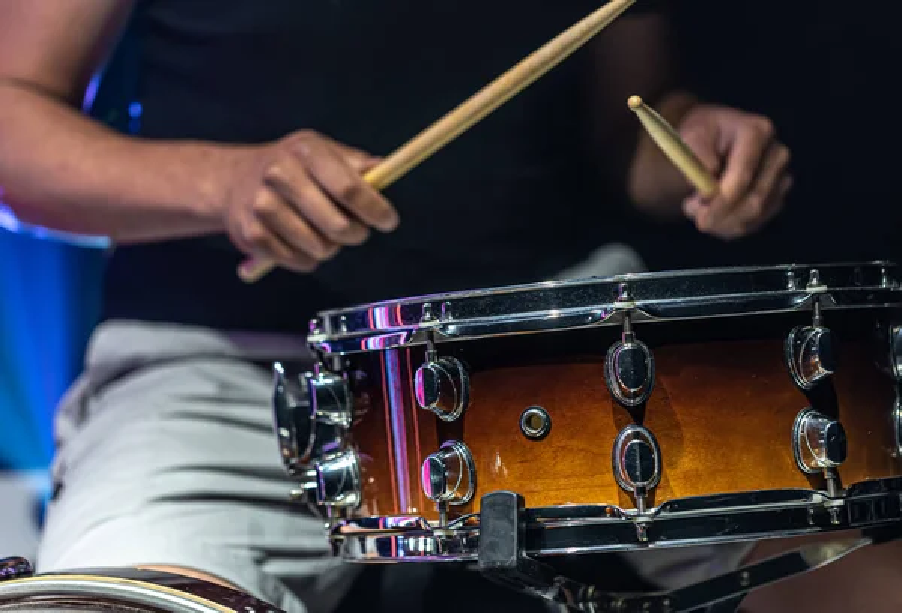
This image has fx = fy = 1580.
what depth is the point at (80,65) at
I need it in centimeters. Around 135.0 cm.
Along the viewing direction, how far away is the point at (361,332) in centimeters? The camera is 108.7 cm from the point at (361,332).
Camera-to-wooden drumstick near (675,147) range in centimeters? Depth: 117.6 cm.
